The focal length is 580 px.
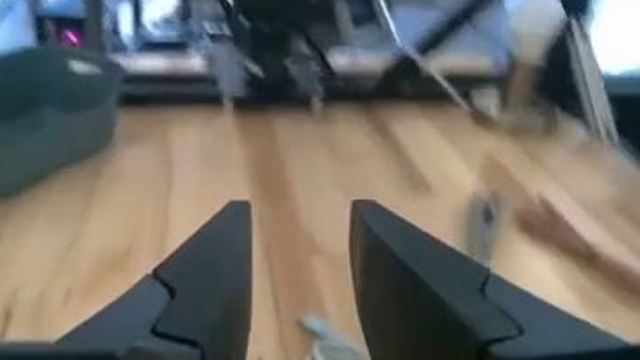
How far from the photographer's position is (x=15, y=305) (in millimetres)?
377

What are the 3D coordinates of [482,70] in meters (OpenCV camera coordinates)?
(0.222, -0.153, 0.818)

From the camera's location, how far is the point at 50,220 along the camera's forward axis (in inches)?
18.23

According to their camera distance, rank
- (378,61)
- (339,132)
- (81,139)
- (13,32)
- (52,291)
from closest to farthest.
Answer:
(52,291), (81,139), (339,132), (378,61), (13,32)

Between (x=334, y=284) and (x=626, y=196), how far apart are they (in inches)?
12.72

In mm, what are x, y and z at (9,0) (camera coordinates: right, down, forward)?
(-2132, -1228, 3660)

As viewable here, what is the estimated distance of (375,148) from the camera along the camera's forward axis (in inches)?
24.88

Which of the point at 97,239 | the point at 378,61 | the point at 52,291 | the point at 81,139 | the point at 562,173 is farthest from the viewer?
the point at 378,61

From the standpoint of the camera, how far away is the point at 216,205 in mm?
506

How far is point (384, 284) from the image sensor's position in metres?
0.090

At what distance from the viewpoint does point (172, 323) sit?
62 mm

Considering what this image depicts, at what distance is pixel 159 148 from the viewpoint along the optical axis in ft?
1.937

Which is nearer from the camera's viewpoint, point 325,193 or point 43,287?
point 43,287

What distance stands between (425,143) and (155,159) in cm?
29.2

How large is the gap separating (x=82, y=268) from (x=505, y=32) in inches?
20.87

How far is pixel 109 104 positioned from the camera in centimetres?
55.3

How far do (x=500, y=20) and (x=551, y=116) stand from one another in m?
0.129

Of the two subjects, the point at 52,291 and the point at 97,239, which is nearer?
the point at 52,291

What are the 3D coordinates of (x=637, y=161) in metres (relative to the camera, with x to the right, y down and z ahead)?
(0.336, -0.022, 0.658)

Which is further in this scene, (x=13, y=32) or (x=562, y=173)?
(x=13, y=32)

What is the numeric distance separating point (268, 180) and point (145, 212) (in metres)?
0.122

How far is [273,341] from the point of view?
0.378m
